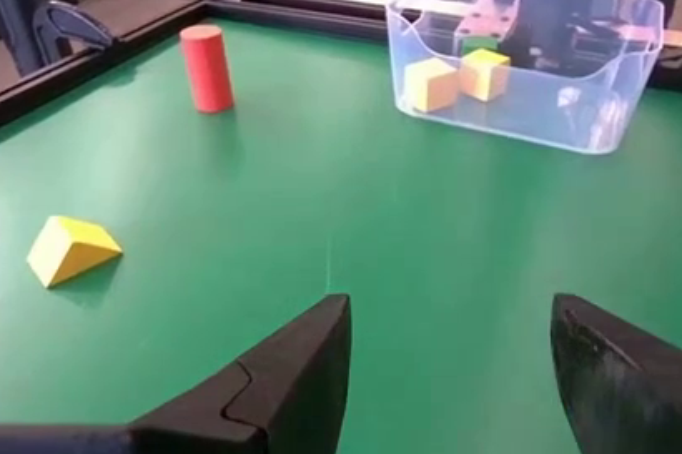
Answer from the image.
### What depth would a depth sensor at the camera report for the yellow cube at (483, 70)? Reply in plain English.
Around 38.2 centimetres.

### How long does the red cylinder measure from end to end? Reply in plain English.
Roughly 6.5 centimetres at its longest.

### teleop here, will the red cylinder fit between the pads at 7 centimetres open? Answer yes or no.
yes

